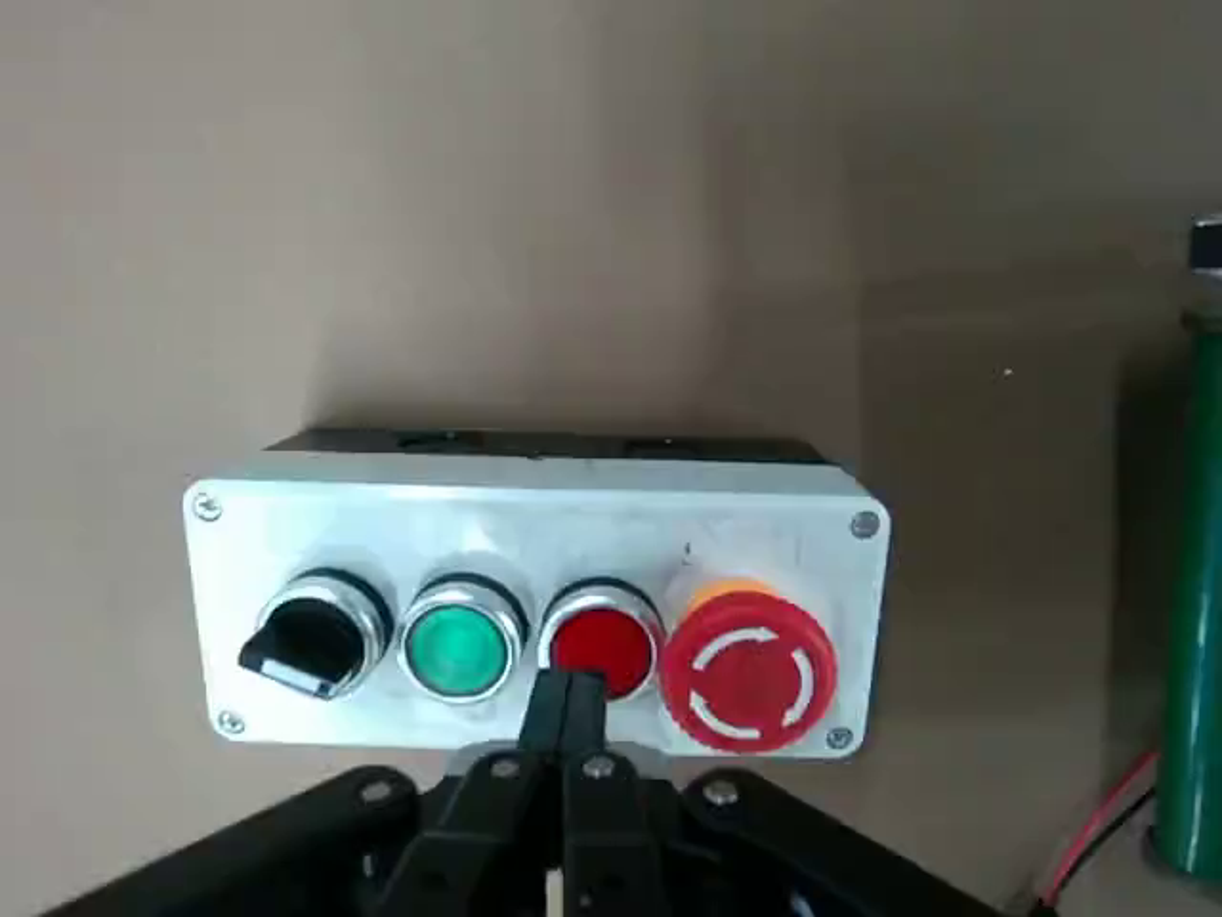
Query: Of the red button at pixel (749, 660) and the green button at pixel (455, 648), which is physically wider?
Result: the red button
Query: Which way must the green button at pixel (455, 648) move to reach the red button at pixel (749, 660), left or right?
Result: right
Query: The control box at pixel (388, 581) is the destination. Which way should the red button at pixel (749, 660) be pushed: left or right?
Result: left
